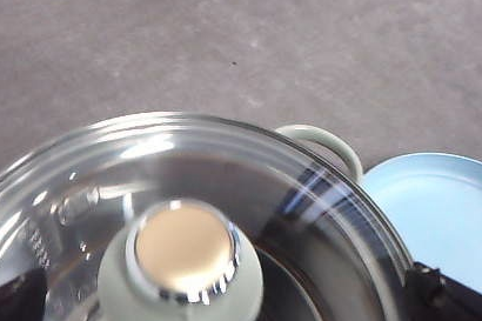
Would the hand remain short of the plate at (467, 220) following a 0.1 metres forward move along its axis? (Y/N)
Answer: Y.
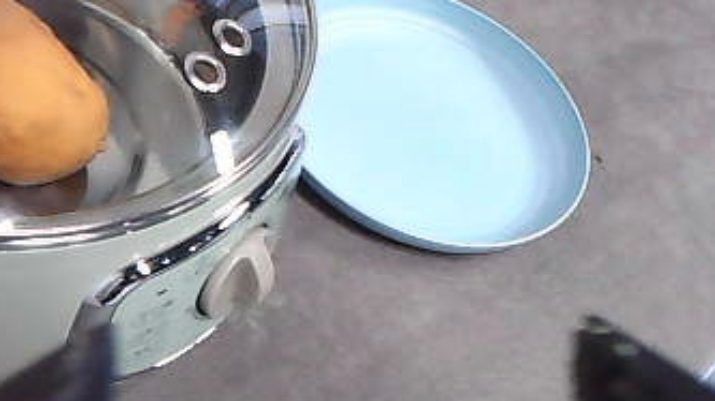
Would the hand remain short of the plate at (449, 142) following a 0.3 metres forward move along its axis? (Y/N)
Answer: Y.
